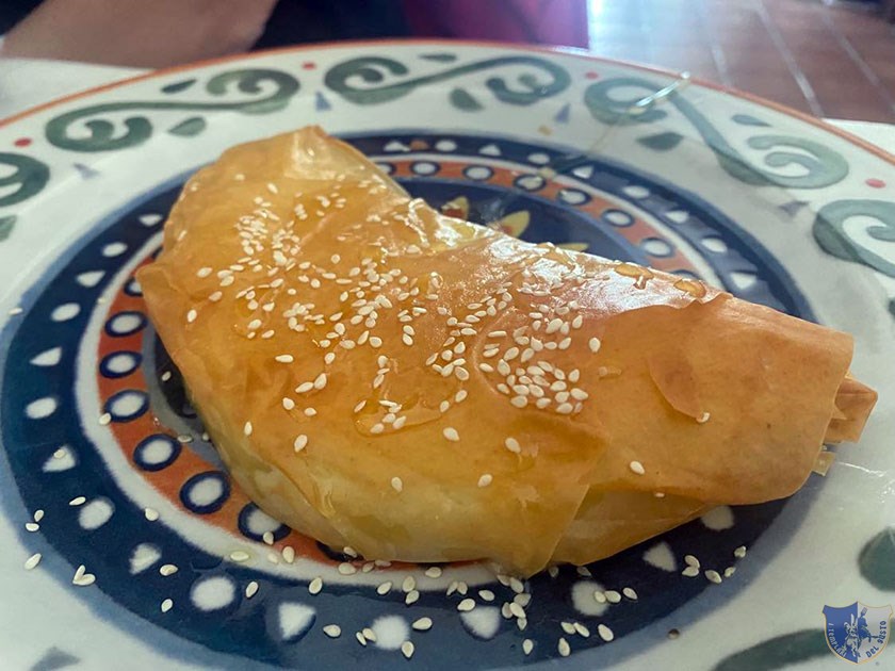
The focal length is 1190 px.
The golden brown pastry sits 25.2 centimetres from the camera.
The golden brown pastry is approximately 7.1 centimetres in width.
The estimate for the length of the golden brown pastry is 15.5 centimetres.
